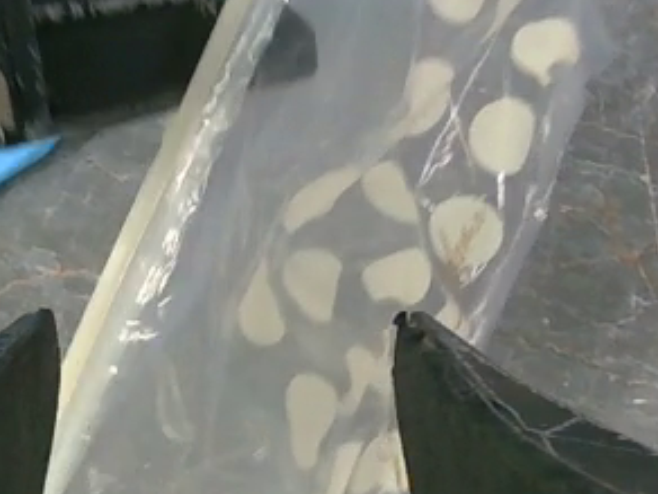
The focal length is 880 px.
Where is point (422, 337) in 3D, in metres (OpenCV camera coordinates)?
(0.014, 0.013, 0.134)

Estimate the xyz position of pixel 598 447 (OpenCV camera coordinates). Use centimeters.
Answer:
(2.7, 2.0, 9.3)

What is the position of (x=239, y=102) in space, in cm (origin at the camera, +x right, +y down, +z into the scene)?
(-2.0, -3.2, 19.2)

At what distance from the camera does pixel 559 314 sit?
15.99 inches

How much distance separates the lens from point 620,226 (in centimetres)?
41.0

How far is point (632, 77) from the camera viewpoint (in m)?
0.430

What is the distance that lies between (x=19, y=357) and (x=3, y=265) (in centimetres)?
41.7

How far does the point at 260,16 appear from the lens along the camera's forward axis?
0.641 feet

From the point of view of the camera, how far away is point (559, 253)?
16.30 inches

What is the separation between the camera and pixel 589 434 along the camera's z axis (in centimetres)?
9.7

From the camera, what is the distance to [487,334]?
411mm

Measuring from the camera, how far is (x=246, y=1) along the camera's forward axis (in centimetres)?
19.2

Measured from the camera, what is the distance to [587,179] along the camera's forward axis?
0.421 m

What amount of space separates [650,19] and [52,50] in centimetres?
34.7
